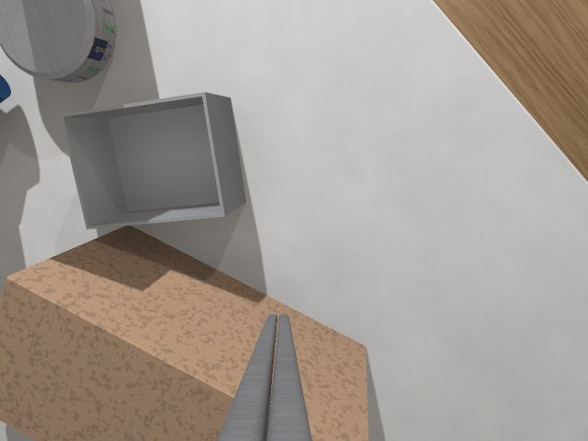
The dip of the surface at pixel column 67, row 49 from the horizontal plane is 0°.
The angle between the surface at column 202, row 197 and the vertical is 90°.
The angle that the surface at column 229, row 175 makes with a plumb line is 0°.
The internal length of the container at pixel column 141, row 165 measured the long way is 105mm.
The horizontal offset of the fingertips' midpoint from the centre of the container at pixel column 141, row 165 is 131mm.
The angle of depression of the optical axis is 74°.
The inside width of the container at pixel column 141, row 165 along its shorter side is 80mm.
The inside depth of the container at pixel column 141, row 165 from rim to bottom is 54mm.
